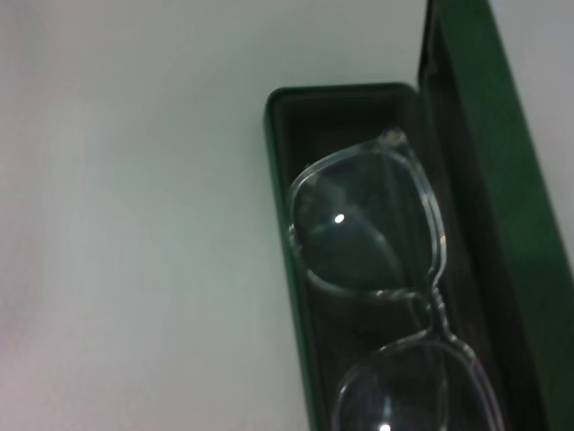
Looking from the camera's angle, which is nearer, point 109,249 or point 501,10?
point 109,249

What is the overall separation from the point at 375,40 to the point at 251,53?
0.175 ft

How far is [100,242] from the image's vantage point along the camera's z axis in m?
0.204

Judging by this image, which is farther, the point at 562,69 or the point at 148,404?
the point at 562,69

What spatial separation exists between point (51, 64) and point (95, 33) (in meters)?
0.021

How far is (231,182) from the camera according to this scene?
0.719ft

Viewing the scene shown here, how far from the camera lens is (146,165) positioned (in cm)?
21.6

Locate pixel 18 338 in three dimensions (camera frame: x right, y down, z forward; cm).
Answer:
(-8.5, 3.9, 19.1)

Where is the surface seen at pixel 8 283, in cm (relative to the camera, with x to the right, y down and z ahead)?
(-9.0, 2.2, 19.5)

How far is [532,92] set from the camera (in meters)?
0.256

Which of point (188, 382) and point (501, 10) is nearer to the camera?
point (188, 382)

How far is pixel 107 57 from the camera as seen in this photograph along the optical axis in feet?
0.741

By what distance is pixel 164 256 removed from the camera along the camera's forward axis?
20.7 cm

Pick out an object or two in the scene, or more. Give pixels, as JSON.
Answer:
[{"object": "lid", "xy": [499, 195]}, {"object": "case", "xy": [293, 274]}, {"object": "glasses", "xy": [386, 293]}]

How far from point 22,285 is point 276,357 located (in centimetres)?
8.7

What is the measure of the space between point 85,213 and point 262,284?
6.6 centimetres

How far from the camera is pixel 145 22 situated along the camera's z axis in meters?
0.233

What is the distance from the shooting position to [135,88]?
0.224 m
